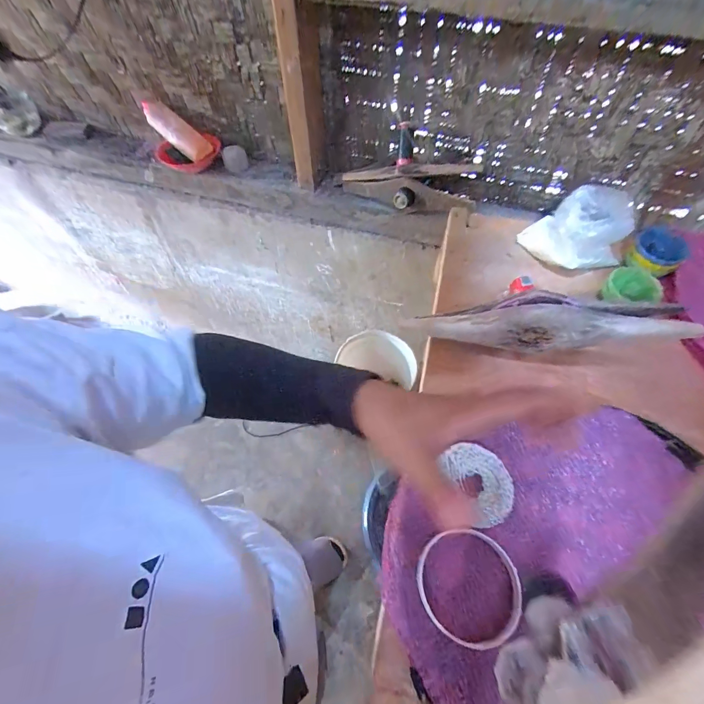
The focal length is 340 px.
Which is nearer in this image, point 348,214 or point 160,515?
point 160,515

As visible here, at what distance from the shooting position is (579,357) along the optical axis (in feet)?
1.369

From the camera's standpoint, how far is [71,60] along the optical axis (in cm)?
85.4

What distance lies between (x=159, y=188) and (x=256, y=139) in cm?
31.3

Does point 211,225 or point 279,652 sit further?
point 211,225

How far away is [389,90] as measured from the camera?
2.262ft

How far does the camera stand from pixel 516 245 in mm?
540

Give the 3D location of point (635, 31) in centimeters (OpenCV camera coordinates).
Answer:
(43.1, -48.6, 51.6)

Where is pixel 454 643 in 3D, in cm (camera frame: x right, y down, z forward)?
(8.6, 24.6, 28.7)

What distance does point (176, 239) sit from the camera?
3.488 ft

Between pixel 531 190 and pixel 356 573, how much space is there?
46.50 inches

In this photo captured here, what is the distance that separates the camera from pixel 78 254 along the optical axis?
4.205 feet

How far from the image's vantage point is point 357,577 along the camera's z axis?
1083 millimetres

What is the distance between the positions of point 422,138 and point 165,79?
2.114ft

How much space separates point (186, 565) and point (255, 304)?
1049 millimetres

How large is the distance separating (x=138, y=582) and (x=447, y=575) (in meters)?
0.249

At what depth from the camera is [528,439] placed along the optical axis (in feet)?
1.223

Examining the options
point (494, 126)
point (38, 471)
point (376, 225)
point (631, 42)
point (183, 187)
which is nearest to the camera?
point (38, 471)

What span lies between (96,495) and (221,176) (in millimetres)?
845

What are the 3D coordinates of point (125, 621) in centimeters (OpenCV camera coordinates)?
(-12.6, 15.0, 19.0)

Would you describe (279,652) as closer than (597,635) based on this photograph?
No

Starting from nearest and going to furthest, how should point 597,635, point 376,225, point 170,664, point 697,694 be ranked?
point 697,694, point 597,635, point 170,664, point 376,225

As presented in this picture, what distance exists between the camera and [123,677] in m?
0.179
